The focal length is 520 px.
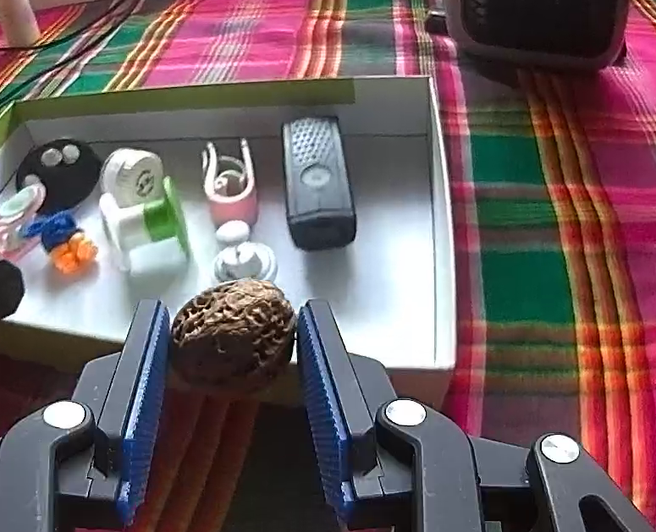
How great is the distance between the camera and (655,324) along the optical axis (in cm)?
17.8

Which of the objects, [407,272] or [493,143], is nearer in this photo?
[407,272]

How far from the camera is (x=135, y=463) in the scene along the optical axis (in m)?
0.08

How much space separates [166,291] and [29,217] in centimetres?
8.2

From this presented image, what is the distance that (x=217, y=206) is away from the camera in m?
0.22

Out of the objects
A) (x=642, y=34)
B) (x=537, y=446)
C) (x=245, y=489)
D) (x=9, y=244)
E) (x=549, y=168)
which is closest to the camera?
(x=537, y=446)

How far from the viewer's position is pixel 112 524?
0.222 feet

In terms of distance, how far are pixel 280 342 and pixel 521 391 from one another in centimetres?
9.9

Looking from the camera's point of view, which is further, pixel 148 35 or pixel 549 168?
pixel 148 35

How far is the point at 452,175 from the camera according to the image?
23.9cm

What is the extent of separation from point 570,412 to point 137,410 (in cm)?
14.5

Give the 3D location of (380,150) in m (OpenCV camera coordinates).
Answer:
(0.026, -0.055, 0.248)

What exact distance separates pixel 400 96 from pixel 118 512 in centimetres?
21.5

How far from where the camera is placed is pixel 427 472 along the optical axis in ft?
0.24

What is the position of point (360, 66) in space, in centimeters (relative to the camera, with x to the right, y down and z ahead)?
(2.3, -12.1, 30.5)

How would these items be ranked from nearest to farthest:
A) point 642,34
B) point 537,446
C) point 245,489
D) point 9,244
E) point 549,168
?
point 537,446
point 245,489
point 9,244
point 549,168
point 642,34

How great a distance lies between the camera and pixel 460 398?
0.17 meters

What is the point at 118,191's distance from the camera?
22.1 centimetres

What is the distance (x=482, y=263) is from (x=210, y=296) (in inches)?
4.88

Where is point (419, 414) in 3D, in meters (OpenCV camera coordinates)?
(0.016, 0.025, 0.085)

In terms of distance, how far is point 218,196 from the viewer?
214 mm

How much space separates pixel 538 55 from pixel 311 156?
16.4 centimetres

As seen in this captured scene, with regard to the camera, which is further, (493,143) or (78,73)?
(78,73)
